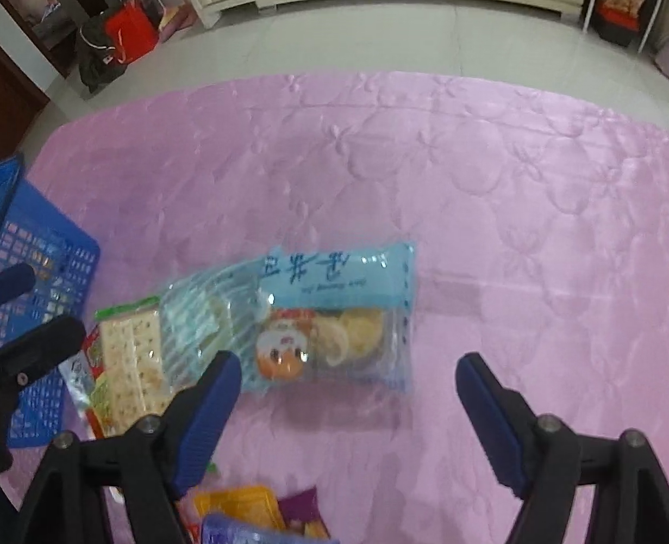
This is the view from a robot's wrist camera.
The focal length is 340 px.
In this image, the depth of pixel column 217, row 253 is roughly 22.0 cm.
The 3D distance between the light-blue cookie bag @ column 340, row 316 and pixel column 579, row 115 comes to 24.8 cm.
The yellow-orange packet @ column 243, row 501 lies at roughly 15.0 cm from the camera.
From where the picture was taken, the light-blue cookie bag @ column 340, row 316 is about 15.7 cm away.
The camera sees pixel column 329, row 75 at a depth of 25.9 cm.
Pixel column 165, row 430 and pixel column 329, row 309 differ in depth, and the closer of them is pixel column 165, row 430.
